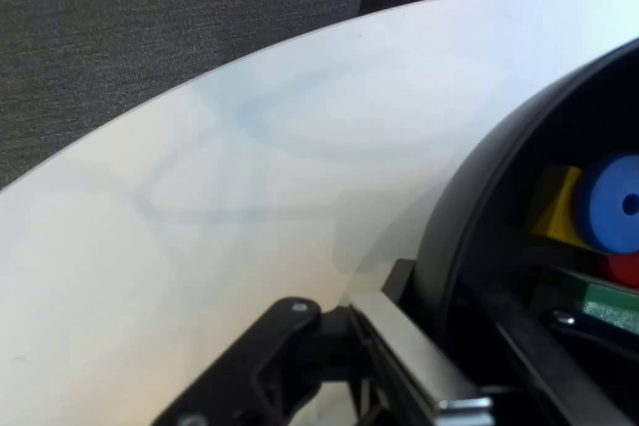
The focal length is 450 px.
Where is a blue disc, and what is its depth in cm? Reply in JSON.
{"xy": [619, 221], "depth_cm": 17.0}
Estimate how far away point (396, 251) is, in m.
0.199
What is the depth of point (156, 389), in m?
0.193
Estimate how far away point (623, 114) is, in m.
0.174
